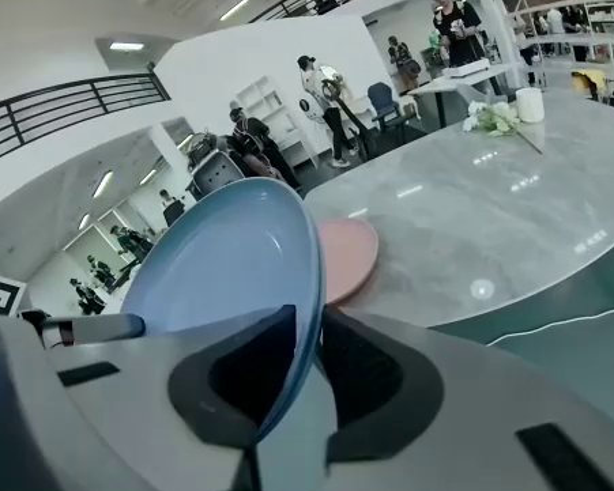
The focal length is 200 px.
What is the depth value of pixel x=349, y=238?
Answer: 474 mm
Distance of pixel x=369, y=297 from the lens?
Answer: 356 mm
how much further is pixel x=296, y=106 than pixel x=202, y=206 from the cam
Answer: 2934 mm
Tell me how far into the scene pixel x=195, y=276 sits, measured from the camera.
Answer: 182 mm
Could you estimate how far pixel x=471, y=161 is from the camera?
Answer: 420 mm
